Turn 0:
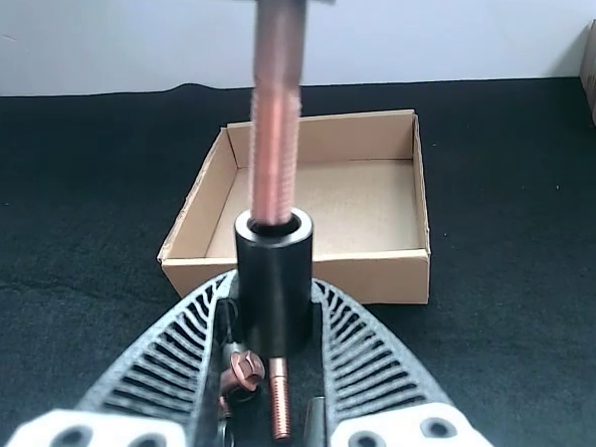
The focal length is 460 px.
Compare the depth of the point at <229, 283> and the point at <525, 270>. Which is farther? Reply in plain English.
When the point at <229, 283> and the point at <525, 270> are compared by camera distance, the farther is the point at <525, 270>.
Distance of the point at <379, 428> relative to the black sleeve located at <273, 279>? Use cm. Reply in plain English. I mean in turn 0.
The black sleeve located at <273, 279> and the point at <379, 428> are 4.1 centimeters apart.
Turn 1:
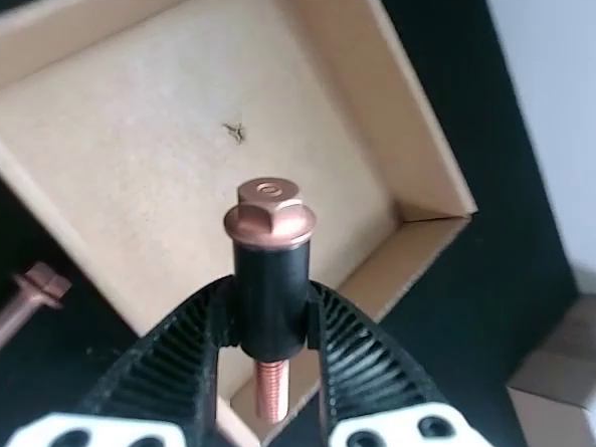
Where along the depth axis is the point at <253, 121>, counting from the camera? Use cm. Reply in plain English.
The camera sees the point at <253, 121> at a depth of 24.8 centimeters.
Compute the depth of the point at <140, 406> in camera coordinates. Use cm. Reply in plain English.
Measured from the camera, the point at <140, 406> is 8.3 centimeters away.
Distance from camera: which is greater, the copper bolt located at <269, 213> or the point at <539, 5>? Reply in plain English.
Checking the copper bolt located at <269, 213> against the point at <539, 5>, the farther from the camera turns out to be the point at <539, 5>.
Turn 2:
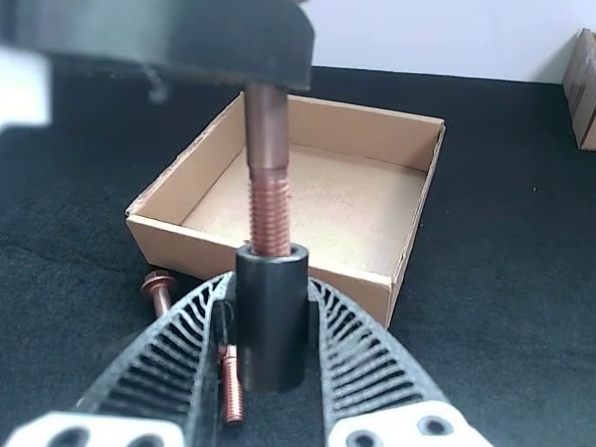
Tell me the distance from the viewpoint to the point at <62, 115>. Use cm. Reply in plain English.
The point at <62, 115> is at a depth of 44.2 centimeters.
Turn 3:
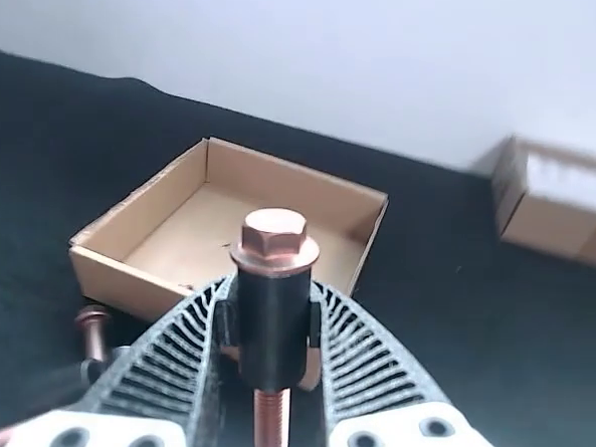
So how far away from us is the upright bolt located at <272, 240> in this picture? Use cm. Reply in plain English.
The distance between the lens and the upright bolt located at <272, 240> is 10.7 centimeters.
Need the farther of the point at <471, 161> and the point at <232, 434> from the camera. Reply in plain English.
Of the point at <471, 161> and the point at <232, 434>, the one sitting further away is the point at <471, 161>.
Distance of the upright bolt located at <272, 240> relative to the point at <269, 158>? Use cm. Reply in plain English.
The distance from the point at <269, 158> to the upright bolt located at <272, 240> is 25.9 centimeters.
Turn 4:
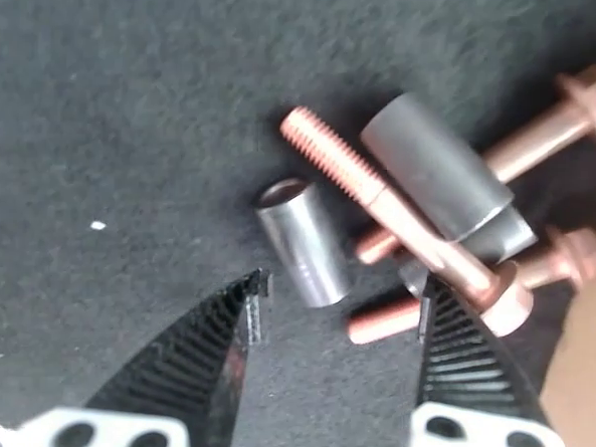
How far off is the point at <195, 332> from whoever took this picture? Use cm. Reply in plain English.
The range from the camera to the point at <195, 332> is 10.3 centimeters.
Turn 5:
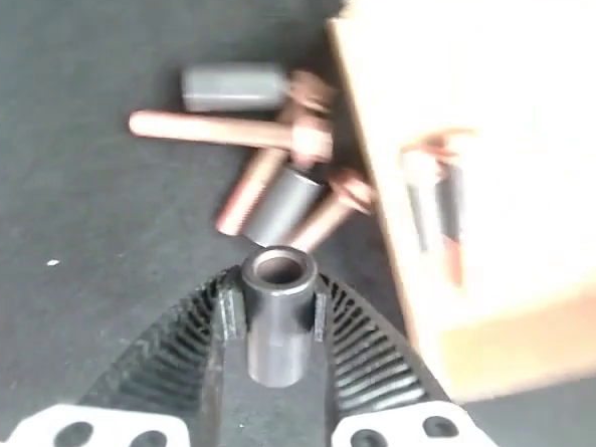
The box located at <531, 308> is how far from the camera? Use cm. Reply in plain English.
Along the camera's viewing axis, the box located at <531, 308> is 23.3 centimeters out.
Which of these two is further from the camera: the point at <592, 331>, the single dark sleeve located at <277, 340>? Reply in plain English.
In this photo, of the point at <592, 331> and the single dark sleeve located at <277, 340>, the more distant one is the point at <592, 331>.
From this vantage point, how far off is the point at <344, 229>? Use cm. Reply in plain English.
In this image, the depth of the point at <344, 229> is roughly 21.6 centimeters.
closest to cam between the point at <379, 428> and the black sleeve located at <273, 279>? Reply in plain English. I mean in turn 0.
From the camera's viewpoint, the closer of the point at <379, 428> and the black sleeve located at <273, 279> is the point at <379, 428>.
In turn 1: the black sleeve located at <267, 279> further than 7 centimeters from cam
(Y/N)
Y
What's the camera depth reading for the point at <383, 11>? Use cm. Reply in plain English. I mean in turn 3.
The point at <383, 11> is at a depth of 41.1 centimeters.
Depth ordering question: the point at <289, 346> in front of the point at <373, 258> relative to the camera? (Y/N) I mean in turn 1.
Y
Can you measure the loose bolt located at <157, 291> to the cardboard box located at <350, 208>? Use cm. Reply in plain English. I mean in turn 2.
The 3D distance between the loose bolt located at <157, 291> and the cardboard box located at <350, 208> comes to 14.0 centimeters.
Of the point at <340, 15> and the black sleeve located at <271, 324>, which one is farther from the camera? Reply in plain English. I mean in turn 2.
Between the black sleeve located at <271, 324> and the point at <340, 15>, the object deeper in the scene is the point at <340, 15>.
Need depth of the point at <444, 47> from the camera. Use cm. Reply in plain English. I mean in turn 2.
The point at <444, 47> has a depth from the camera of 42.6 centimeters.
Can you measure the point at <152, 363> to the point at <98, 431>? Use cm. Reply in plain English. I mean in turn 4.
The point at <98, 431> lies at a distance from the point at <152, 363> of about 2.0 centimeters.
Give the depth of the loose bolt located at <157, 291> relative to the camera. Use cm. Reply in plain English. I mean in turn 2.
The distance from the camera to the loose bolt located at <157, 291> is 26.4 centimeters.
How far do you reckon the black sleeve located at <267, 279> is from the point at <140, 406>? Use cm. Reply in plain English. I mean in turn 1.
The distance separating the black sleeve located at <267, 279> and the point at <140, 406> is roughly 3.9 centimeters.
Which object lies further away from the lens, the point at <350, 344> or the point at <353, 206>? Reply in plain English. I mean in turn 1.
Of the point at <350, 344> and the point at <353, 206>, the one sitting further away is the point at <353, 206>.
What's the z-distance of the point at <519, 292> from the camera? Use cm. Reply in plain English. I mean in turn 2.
The picture puts the point at <519, 292> at a depth of 26.5 centimeters.
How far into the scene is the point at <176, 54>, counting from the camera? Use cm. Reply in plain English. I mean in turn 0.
Seen from the camera, the point at <176, 54> lies at a depth of 49.9 centimeters.
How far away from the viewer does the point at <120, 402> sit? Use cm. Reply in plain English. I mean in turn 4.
The camera is separated from the point at <120, 402> by 8.3 centimeters.
